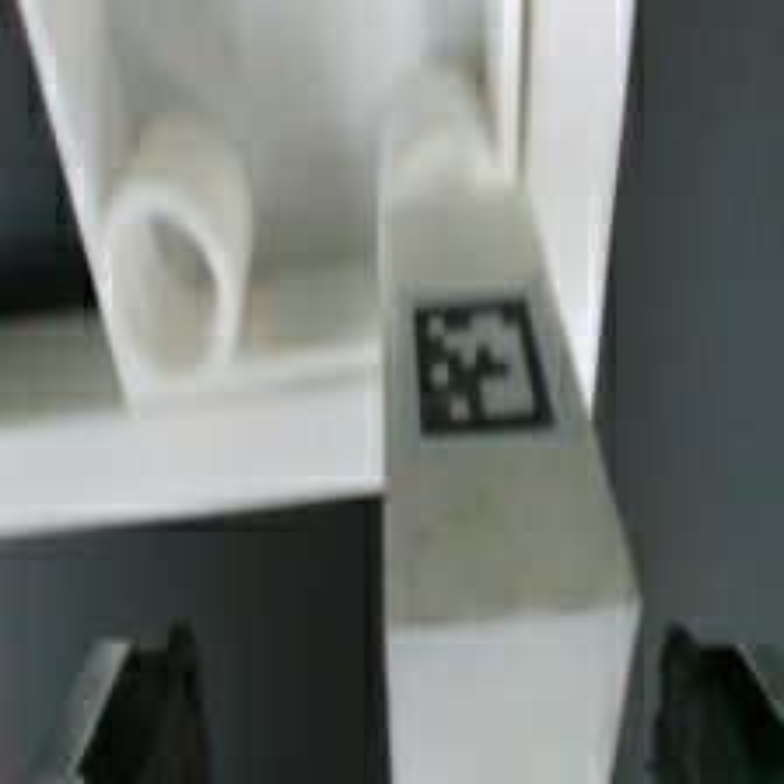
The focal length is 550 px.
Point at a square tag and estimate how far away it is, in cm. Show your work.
Position in the image: (474, 362)
Edge pixels: (417, 370), (539, 362)
Size in pixels = sqrt((539 - 417)**2 + (370 - 362)**2) = 122 px
True size ~ 2.0 cm
Depth = focal length * true size / size in pixels = 550 * 2.0 / 122 = 9.0 cm
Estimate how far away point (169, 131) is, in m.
0.142
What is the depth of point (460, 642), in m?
0.071
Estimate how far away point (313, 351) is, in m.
0.145
